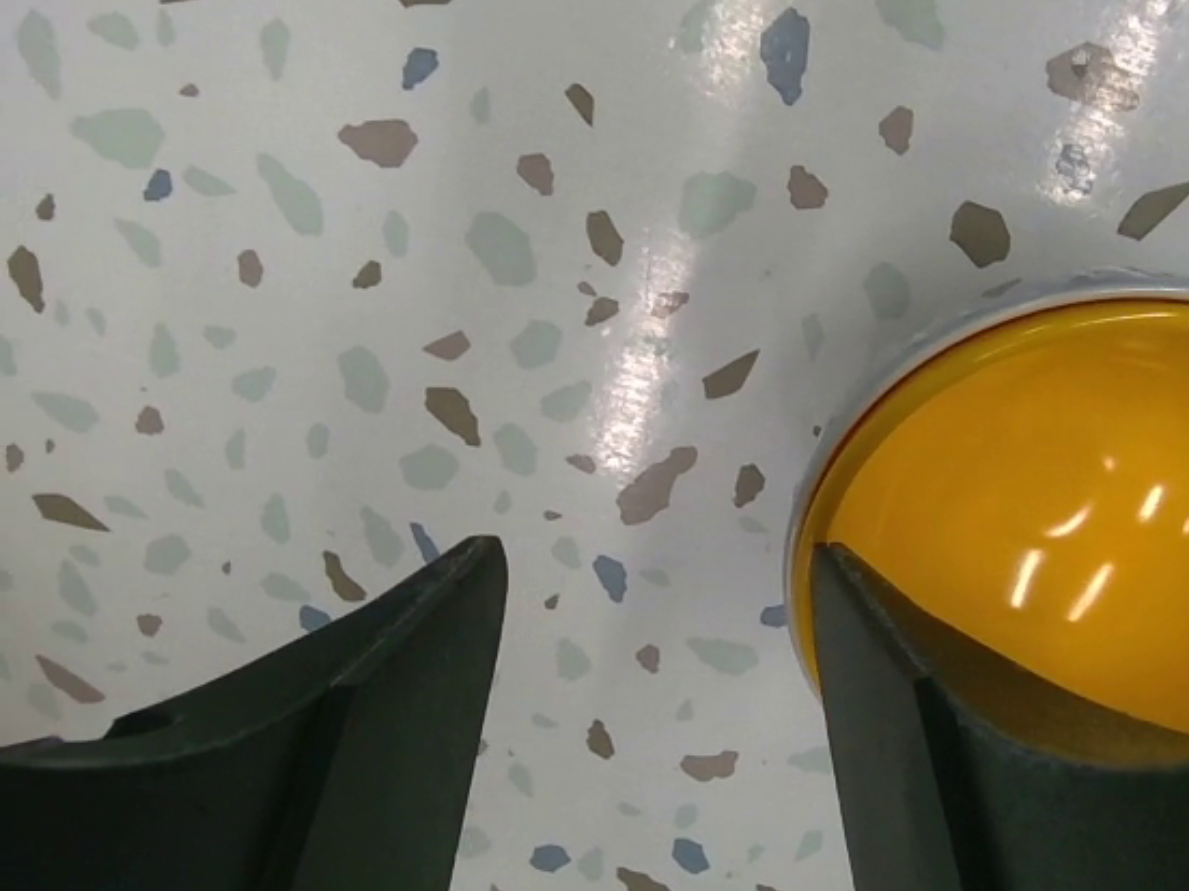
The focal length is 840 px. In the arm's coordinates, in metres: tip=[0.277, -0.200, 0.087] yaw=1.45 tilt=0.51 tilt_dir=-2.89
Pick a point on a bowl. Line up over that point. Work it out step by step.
Bowl: at (1099, 519)
Spot straight below the gripper: (729, 405)
Gap right in the picture ≈ 0.083 m
Gap up in the picture ≈ -0.002 m
Picture right, in the arm's axes = (cos(yaw), sin(yaw)) = (cos(1.45), sin(1.45)) = (0.121, 0.993)
Picture up, in the arm's axes = (-sin(yaw), cos(yaw)) = (-0.993, 0.121)
Move = gap right · picture right + gap up · picture up = 0.083 · (0.121, 0.993) + (-0.002) · (-0.993, 0.121) = (0.012, 0.082) m
New position = tip + move = (0.277, -0.200) + (0.012, 0.082) = (0.289, -0.118) m
Distance to move = √(0.012² + 0.082²) = 0.083 m
Lined up before the move (within 0.02 m)? 0.083 ≥ 0.02, so no
